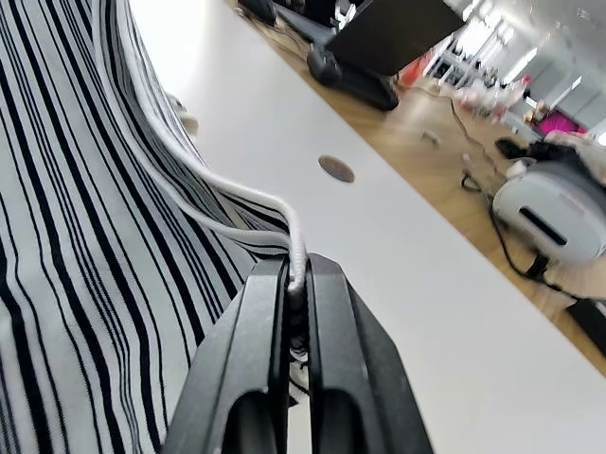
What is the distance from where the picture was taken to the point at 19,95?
180mm

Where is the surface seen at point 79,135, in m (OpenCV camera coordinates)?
(-0.144, -0.070, 0.186)

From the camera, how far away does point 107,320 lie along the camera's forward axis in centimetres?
13.1

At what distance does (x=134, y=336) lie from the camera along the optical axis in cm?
13.1

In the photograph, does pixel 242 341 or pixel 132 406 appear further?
pixel 132 406

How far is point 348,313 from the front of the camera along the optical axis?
0.067 m

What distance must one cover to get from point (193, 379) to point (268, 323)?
0.019m

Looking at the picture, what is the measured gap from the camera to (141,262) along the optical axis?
150mm

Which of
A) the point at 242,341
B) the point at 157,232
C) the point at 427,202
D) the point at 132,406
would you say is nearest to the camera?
the point at 242,341

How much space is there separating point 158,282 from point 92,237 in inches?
1.71

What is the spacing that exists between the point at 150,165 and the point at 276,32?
25.27 inches

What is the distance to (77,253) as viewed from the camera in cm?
14.5

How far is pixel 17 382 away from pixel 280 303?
0.111 meters

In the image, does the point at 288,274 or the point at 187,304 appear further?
the point at 187,304

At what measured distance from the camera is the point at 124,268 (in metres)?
0.146

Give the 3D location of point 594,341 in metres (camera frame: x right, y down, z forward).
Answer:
(0.374, 0.127, 0.360)

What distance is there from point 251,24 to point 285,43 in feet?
0.252

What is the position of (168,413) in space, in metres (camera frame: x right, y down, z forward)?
(-0.054, 0.069, 0.117)

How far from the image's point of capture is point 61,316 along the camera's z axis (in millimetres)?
125

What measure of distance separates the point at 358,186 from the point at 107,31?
10.24 inches

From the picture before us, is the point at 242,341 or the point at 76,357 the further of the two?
the point at 76,357

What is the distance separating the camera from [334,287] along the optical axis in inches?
2.92

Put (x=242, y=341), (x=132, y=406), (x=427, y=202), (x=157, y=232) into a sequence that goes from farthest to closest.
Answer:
(x=427, y=202) → (x=157, y=232) → (x=132, y=406) → (x=242, y=341)
